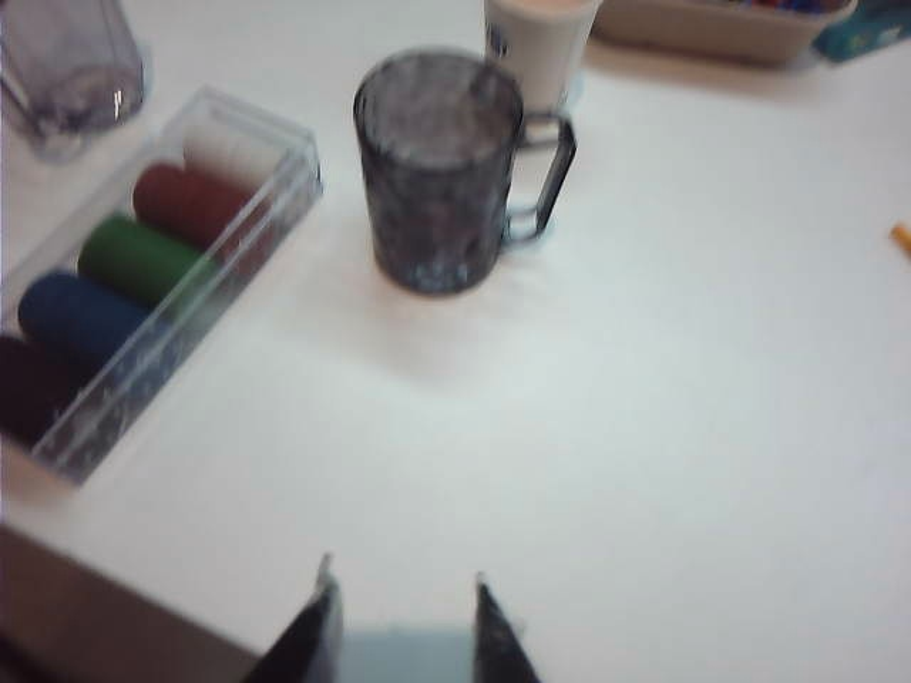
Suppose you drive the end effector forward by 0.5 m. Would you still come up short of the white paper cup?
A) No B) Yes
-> A) No
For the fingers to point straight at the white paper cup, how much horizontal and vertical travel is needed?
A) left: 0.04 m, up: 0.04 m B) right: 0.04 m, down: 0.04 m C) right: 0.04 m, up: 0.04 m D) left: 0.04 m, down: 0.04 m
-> C) right: 0.04 m, up: 0.04 m
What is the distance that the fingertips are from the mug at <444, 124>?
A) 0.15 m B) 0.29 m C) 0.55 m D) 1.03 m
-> B) 0.29 m
